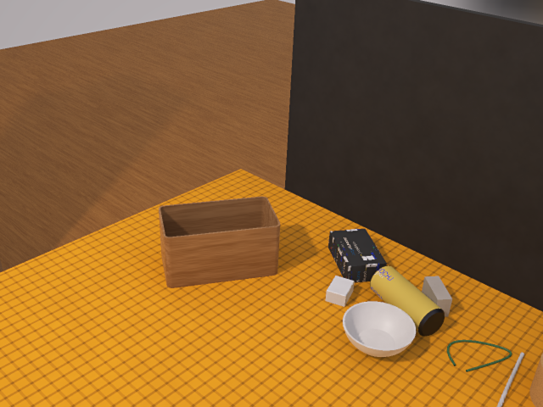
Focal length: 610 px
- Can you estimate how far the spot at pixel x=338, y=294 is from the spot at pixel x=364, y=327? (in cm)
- 7.3 centimeters
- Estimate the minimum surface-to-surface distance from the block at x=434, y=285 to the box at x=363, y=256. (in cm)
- 6.9 centimeters
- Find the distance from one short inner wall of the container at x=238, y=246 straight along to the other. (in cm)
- 19.4 centimeters
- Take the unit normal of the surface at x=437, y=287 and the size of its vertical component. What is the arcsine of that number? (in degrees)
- 89°
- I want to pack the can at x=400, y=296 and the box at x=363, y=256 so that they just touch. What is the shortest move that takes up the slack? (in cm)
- 1.8 centimeters
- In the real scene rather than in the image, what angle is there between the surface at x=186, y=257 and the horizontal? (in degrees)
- 90°
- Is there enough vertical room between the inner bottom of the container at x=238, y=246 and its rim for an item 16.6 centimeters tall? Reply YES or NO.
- NO
